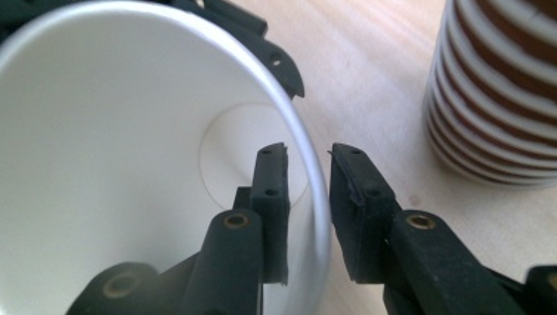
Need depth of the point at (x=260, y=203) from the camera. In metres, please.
about 0.076 m

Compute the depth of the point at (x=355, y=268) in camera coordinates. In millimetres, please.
about 79 mm

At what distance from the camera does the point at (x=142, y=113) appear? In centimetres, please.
about 14.3 cm

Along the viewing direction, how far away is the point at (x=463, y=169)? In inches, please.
about 6.6 in

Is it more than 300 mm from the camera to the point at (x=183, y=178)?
no

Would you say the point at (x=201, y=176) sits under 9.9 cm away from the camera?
no

